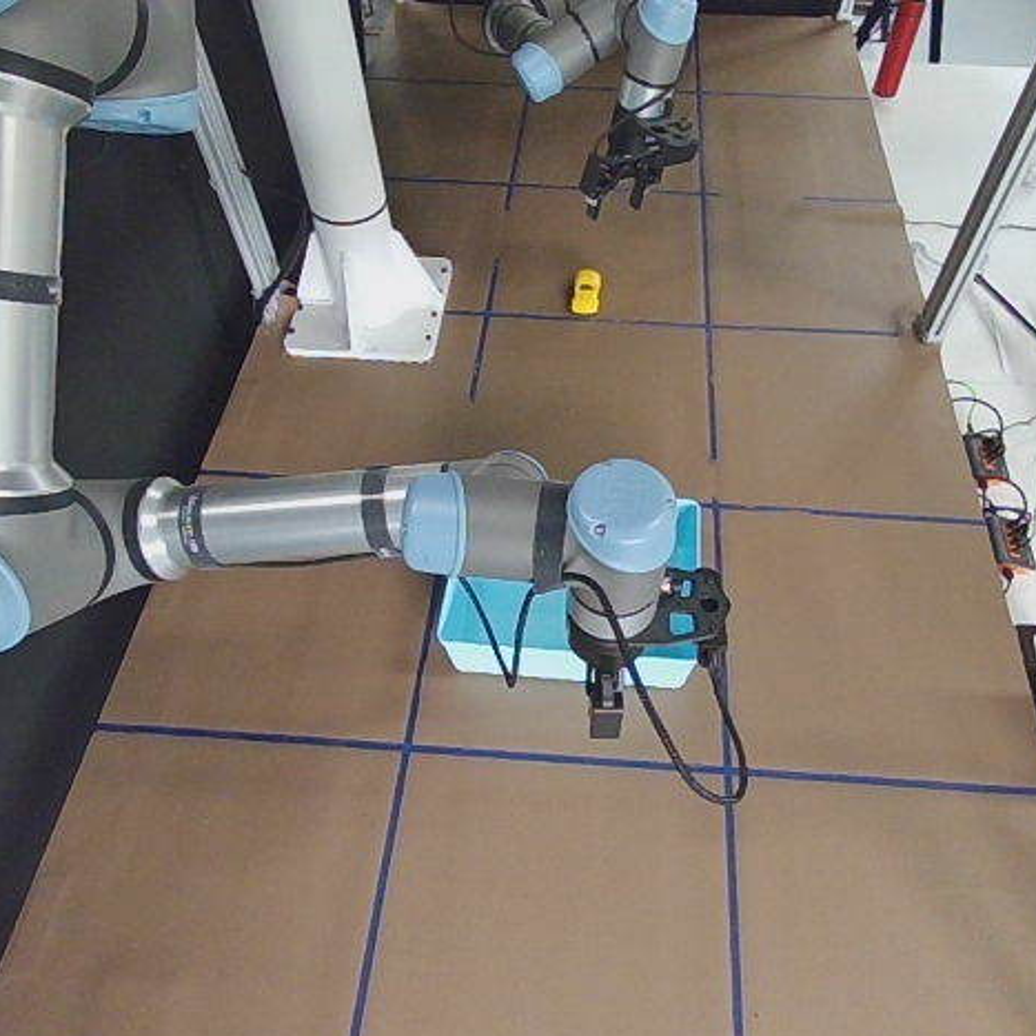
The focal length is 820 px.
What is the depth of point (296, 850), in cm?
95.2
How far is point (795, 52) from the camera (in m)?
2.057
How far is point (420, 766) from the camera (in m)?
1.010
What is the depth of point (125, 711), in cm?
105.3
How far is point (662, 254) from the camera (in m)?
1.586
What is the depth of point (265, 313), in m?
1.470
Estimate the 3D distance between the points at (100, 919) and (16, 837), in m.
0.227
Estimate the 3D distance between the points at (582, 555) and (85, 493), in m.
0.442
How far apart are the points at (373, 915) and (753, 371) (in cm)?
100.3
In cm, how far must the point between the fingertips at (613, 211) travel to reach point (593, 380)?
27.1
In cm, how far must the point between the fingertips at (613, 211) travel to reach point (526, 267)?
28.0
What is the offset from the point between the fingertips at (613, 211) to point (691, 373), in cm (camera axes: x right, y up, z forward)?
13.7, -24.9, 7.4
